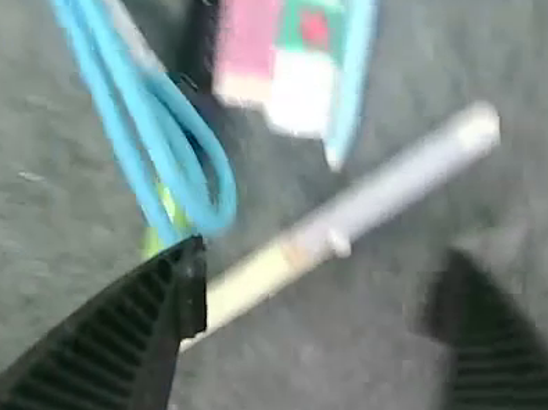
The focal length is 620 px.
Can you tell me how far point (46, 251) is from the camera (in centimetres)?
18.8

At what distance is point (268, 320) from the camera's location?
206 millimetres

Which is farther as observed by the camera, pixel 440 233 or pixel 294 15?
pixel 440 233

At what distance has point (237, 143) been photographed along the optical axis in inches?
7.60

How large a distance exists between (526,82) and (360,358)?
108mm

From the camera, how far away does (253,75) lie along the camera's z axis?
17.3 cm

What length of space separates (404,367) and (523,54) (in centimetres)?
11.3

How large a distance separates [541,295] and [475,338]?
0.14 metres

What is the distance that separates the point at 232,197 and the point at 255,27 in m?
0.05

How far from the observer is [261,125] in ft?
0.64

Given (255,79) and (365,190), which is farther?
(365,190)

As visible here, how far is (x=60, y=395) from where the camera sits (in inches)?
3.48

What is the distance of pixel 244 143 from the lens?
19.4cm

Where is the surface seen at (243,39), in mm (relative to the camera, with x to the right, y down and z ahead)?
(-9, -46, 172)

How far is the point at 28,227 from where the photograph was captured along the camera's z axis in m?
0.18

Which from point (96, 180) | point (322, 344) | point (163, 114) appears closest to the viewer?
point (163, 114)

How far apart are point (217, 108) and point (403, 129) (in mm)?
62

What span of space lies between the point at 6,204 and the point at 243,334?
8.4cm

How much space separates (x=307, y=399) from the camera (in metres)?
0.21

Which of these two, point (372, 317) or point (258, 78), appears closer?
point (258, 78)

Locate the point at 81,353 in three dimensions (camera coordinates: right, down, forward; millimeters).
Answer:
(-29, 22, 96)

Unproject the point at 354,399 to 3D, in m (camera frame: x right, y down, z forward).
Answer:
(0.027, 0.066, 0.218)

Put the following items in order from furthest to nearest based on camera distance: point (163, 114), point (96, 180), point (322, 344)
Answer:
point (322, 344) > point (96, 180) > point (163, 114)
